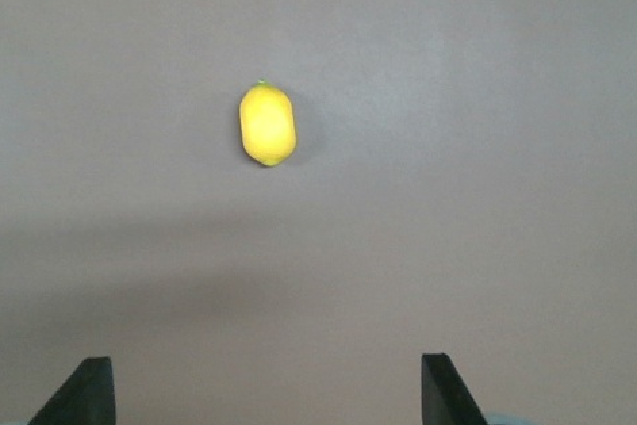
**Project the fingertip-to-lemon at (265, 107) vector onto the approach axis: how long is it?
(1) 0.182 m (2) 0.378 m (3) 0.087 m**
(2)

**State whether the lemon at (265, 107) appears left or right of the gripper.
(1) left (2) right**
(1)

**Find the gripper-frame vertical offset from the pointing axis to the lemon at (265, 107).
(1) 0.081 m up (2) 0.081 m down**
(1)

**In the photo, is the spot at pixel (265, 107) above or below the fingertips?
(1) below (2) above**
(2)

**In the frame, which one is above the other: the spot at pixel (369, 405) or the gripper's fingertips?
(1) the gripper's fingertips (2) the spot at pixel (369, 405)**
(1)

